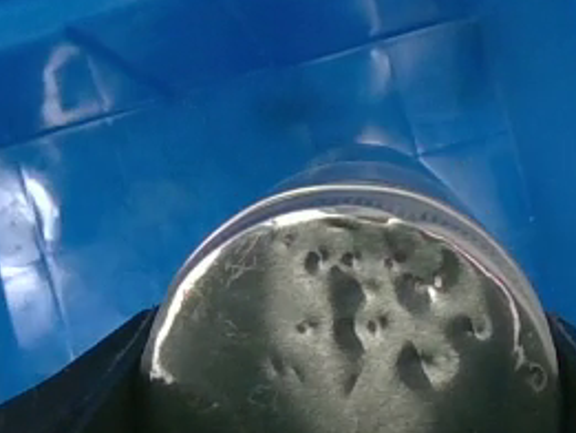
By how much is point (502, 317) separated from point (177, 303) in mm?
42

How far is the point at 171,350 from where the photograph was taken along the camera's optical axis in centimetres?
11.6

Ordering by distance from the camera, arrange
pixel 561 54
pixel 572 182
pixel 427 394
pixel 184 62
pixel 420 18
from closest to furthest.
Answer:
1. pixel 427 394
2. pixel 561 54
3. pixel 572 182
4. pixel 184 62
5. pixel 420 18

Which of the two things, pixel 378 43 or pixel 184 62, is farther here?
pixel 378 43

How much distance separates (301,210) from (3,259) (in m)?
0.23

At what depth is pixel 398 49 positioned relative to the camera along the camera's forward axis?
30.0 cm

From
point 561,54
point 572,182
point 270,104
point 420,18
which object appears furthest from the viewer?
point 270,104

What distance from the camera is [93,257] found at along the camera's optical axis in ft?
1.02

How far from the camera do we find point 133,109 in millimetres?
306

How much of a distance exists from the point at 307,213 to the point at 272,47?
0.549ft

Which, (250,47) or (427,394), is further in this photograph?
(250,47)

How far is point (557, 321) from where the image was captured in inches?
5.17

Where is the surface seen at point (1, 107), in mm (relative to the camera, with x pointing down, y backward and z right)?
(-31, -255, -81)

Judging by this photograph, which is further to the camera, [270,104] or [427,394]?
[270,104]

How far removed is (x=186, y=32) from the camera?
229 millimetres

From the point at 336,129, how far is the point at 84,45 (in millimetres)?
108

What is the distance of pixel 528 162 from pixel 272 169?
0.288ft

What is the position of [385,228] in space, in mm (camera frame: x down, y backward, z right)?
(2, -111, 13)

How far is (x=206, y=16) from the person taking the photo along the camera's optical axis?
0.720 ft

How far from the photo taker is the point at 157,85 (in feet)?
0.92

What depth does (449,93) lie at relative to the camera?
0.979 ft

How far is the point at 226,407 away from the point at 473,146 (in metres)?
0.20

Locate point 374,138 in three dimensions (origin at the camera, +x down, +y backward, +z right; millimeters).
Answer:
(-27, -301, 30)
